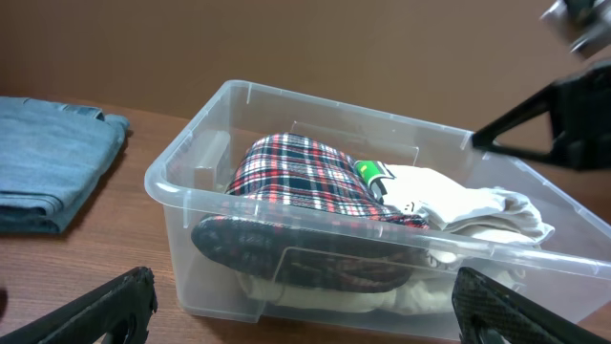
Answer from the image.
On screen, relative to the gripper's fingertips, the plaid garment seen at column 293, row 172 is higher.
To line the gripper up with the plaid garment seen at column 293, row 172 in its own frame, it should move 1.4cm left and 6.6cm down.
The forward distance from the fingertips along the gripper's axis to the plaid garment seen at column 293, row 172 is 21.3cm.
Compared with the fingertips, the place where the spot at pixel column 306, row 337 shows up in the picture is lower.
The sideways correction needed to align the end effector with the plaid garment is 1.4cm left.
